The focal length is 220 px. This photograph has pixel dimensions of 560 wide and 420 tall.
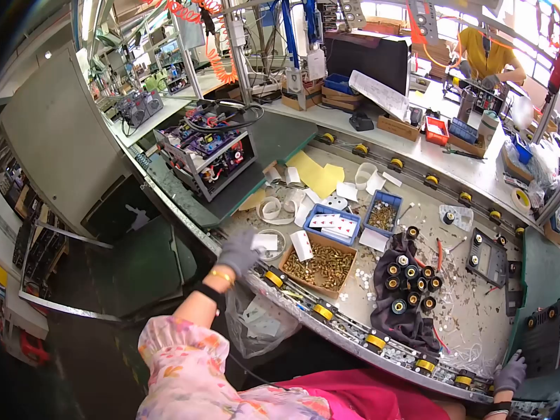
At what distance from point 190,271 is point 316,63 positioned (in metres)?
1.082

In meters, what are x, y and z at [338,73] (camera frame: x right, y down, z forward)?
(0.256, -0.630, 0.815)

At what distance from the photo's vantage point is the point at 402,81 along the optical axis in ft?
2.271

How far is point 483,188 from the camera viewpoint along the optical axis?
504mm

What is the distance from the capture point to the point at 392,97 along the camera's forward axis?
755 mm

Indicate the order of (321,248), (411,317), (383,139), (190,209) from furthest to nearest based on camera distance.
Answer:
(383,139) → (190,209) → (321,248) → (411,317)

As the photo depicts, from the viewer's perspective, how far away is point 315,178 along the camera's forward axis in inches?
29.74

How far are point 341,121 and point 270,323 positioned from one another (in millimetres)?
783

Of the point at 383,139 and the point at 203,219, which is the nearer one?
the point at 203,219

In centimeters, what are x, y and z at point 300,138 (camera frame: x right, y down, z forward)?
(7.8, -28.1, 81.0)

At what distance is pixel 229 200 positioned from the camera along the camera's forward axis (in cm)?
64.6

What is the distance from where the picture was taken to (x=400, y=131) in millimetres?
699

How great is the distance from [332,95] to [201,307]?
36.10 inches

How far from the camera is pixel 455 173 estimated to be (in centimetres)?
57.0

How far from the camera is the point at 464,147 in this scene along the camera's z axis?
60.7 centimetres

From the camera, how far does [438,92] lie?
1.007 metres

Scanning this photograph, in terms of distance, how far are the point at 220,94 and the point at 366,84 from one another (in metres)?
2.383

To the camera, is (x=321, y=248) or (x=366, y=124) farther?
(x=366, y=124)

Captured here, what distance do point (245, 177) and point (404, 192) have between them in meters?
0.544

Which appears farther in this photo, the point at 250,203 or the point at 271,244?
the point at 250,203

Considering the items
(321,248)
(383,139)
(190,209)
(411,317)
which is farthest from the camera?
(383,139)

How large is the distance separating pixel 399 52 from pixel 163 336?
1.123m

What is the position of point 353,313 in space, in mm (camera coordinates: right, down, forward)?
(175, 256, 461)
